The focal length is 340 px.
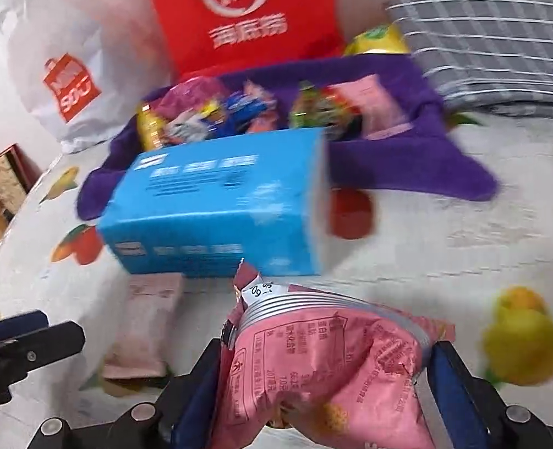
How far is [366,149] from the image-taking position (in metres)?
0.23

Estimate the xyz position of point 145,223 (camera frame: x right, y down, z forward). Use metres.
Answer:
(-0.084, -0.002, 0.205)

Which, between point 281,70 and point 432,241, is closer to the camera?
point 432,241

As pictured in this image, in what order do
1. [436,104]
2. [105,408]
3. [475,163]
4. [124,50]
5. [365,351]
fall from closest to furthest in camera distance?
[365,351], [105,408], [475,163], [436,104], [124,50]

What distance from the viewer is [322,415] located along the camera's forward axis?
8.5cm

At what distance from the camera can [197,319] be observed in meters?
0.21

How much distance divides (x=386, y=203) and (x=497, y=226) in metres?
0.08

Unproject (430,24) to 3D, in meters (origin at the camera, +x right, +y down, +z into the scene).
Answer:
(0.184, -0.267, 0.352)

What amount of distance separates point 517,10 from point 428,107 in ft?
0.98

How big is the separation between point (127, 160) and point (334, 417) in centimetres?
34.7

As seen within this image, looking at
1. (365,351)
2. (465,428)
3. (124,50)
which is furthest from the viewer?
(124,50)

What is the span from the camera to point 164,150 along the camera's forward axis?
0.25 meters

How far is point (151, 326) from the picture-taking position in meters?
0.19

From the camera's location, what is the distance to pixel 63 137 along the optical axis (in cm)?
47.0

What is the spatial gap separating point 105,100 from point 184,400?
0.47m

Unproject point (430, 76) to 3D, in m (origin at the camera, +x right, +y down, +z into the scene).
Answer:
(0.154, -0.161, 0.306)

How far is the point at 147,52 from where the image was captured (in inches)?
16.43

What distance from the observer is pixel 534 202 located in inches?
8.01

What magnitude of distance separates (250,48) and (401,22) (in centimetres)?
19.6

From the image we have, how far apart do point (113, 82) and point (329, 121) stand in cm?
32.3

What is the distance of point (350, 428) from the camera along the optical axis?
81 millimetres

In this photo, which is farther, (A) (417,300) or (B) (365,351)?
(A) (417,300)

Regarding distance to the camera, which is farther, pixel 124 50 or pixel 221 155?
pixel 124 50
